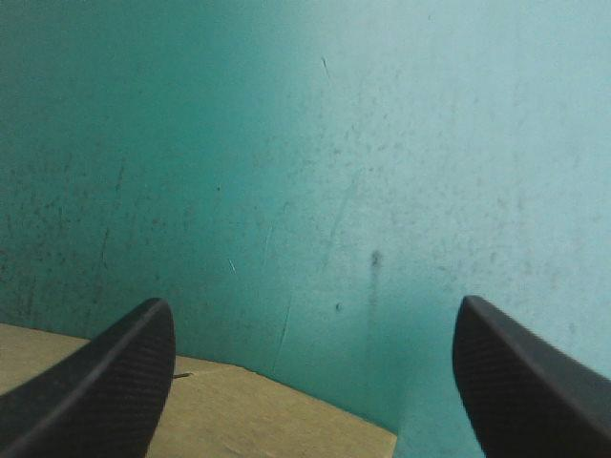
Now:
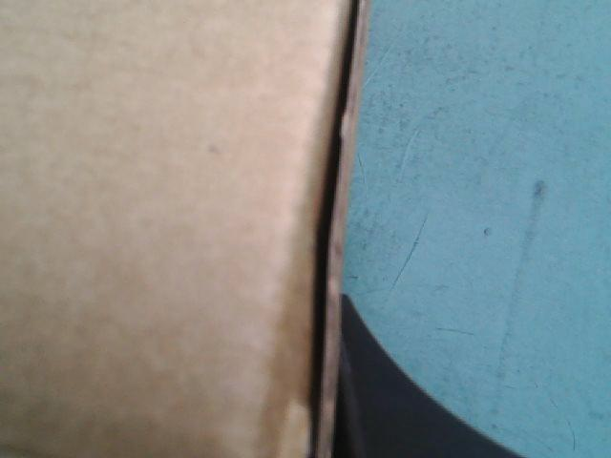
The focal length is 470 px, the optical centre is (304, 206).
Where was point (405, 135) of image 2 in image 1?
[262, 234]
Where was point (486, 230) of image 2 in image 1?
[338, 305]
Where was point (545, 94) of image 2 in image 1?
[370, 169]
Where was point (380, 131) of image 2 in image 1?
[242, 236]
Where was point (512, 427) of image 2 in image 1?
out of view
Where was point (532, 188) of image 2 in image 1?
[369, 259]
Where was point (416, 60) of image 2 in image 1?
[261, 164]
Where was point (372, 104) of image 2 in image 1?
[233, 213]
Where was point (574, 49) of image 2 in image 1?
[390, 118]
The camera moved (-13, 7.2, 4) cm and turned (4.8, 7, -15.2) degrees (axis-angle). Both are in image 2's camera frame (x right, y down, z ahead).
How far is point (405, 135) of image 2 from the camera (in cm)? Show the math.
In image 1: (262, 234)
Lens distortion: small
With the camera's turn undone = (262, 234) rotated by (-4.8, -7, 15.2) degrees = (192, 254)
Disparity in x = 192 − 405 = -213 px
Pixels from centre = 192 − 304 = -112 px
Depth = (focal length × move right − pixels from centre × move ahead) ÷ disparity = (470 × (-13) − (-112) × 4) ÷ (-213) = (-6110 − (-448)) ÷ (-213) = -5662 ÷ (-213) = 26.6 cm
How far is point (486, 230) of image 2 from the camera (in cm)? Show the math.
In image 1: (338, 305)
Lens distortion: small
With the camera's turn undone = (338, 305) rotated by (-4.8, -7, 15.2) degrees = (248, 345)
Disparity in x = 248 − 486 = -238 px
Pixels from centre = 248 − 304 = -56 px
Depth = (focal length × move right − pixels from centre × move ahead) ÷ disparity = (470 × (-13) − (-56) × 4) ÷ (-238) = (-6110 − (-224)) ÷ (-238) = -5886 ÷ (-238) = 24.7 cm
